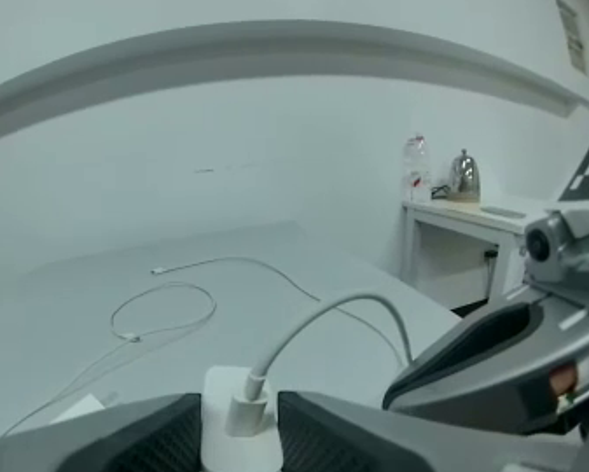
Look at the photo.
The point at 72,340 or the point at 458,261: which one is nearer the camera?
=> point at 72,340
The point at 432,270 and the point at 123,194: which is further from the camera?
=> point at 432,270
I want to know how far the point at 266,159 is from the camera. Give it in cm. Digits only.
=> 105.6
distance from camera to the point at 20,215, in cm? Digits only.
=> 79.9
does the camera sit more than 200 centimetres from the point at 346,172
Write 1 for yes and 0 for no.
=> 0
